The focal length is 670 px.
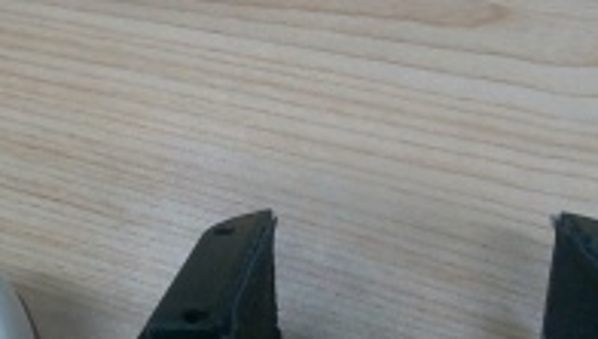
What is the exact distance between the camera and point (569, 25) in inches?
5.89

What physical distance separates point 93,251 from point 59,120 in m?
0.03

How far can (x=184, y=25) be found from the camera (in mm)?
157

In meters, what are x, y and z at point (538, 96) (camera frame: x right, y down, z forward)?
(0.050, -0.015, 0.138)

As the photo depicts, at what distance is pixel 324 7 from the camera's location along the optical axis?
158mm

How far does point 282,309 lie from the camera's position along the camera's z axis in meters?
0.11

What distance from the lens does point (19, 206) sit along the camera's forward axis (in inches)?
5.18

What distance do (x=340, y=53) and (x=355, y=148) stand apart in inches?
1.04

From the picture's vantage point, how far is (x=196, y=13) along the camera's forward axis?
0.16m

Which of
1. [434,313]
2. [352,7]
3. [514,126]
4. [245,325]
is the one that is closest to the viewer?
[245,325]

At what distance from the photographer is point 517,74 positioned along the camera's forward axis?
0.14 m

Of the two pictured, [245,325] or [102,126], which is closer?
[245,325]

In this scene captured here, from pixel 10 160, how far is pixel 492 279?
0.10 meters

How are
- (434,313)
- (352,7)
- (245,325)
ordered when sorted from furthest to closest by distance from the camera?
(352,7), (434,313), (245,325)

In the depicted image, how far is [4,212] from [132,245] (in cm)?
2.7

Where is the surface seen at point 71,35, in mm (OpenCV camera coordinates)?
(-51, -30, 158)

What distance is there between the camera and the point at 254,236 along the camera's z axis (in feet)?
0.29

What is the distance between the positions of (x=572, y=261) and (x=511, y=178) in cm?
4.7

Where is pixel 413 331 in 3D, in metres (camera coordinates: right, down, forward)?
(0.020, 0.028, 0.110)

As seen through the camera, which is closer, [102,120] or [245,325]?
[245,325]

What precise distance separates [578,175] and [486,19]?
0.148 feet

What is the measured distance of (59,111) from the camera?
0.14 m

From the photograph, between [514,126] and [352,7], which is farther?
[352,7]
